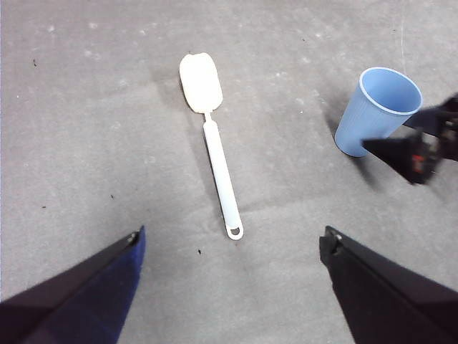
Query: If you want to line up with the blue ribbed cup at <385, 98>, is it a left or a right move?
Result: Right, I think.
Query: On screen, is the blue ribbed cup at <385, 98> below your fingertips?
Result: No.
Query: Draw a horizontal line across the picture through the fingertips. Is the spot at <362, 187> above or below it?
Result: The spot at <362, 187> appears above the fingertips in the picture.
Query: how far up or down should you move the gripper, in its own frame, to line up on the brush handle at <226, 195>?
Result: Move 92 millimetres down.
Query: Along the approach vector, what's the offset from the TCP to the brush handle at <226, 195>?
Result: Roughly 245 millimetres ahead of the tips.
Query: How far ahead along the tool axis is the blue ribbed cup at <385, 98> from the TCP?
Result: It's 334 millimetres.
